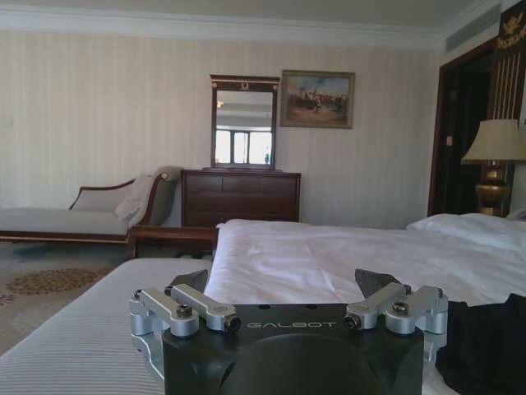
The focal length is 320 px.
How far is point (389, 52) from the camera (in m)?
3.48
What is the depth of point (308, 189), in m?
3.60
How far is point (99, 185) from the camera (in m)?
3.49
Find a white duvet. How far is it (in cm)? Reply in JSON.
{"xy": [470, 255], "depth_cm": 107.6}
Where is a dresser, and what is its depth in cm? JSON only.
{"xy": [218, 195], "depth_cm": 307.5}
